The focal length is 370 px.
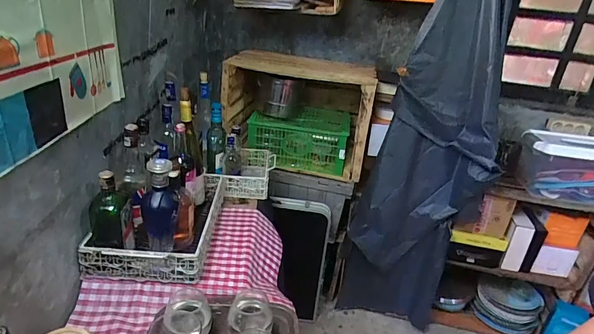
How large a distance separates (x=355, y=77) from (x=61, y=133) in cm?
92.4

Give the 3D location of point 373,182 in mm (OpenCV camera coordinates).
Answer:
(302, 60, 1466)

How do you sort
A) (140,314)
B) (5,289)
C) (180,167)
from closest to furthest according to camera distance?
(5,289), (140,314), (180,167)

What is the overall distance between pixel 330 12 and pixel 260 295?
1012mm

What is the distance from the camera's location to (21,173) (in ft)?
1.981

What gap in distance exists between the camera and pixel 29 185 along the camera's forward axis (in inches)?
24.72

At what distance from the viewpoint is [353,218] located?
1.492 m

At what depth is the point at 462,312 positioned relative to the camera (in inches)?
66.66

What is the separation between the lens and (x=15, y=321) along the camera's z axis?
64.0 centimetres

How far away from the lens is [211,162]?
117.6 cm

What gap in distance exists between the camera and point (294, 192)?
4.919 feet

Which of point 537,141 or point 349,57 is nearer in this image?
point 537,141

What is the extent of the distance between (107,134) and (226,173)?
39.6 centimetres

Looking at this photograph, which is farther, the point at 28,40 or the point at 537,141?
the point at 537,141

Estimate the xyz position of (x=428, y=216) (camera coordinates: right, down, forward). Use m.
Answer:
(0.511, 0.194, 1.452)

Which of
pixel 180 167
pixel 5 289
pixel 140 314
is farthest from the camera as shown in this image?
pixel 180 167

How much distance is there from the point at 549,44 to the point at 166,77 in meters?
1.460

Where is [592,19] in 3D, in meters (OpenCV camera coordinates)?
(1.108, -0.551, 1.397)

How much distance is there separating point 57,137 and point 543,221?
1613 mm

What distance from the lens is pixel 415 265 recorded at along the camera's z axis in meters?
1.608

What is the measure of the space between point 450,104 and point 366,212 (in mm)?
508

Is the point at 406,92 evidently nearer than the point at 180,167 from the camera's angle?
No

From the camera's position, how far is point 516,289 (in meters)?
1.598
